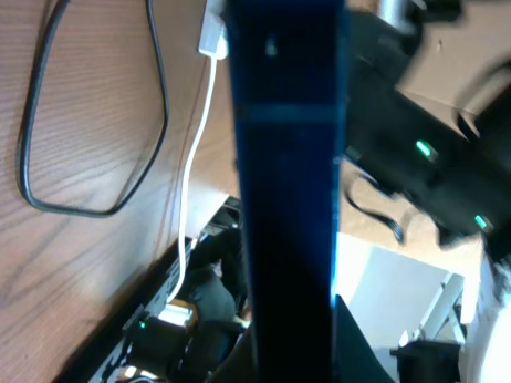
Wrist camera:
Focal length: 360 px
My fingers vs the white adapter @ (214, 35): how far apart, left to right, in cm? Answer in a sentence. I'd say 11.5 cm to the left.
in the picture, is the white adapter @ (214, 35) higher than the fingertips Yes.
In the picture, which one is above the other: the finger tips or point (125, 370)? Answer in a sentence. In the picture, the finger tips are above point (125, 370).
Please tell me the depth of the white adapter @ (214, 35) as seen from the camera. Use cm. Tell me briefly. About 43.2 cm.
